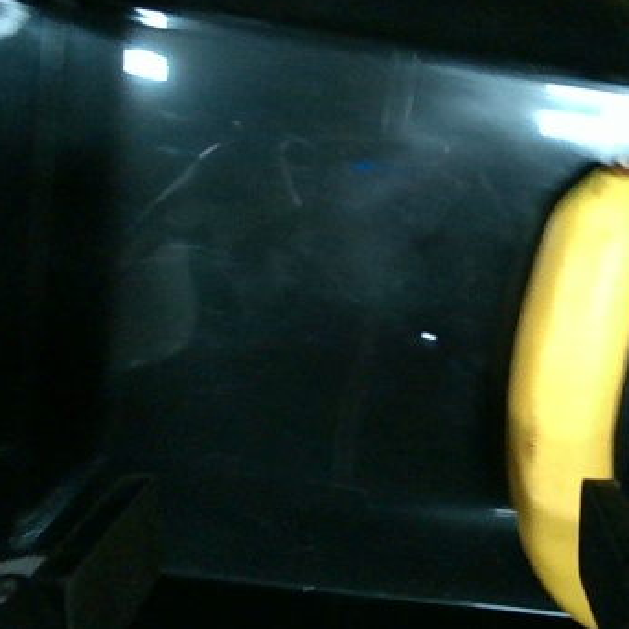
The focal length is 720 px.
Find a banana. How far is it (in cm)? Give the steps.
Pixel: (594, 260)
Endpoints: (540, 582), (604, 166)
Size in the image = √((604 - 540)² + (582 - 166)²) = 421 px
Physical size ≈ 15.1 cm
Depth = focal length × physical size / size in the image = 720 × 15.1 / 421 = 25.8 cm
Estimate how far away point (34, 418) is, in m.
0.27
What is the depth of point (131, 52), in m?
0.26
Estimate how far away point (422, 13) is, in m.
0.22
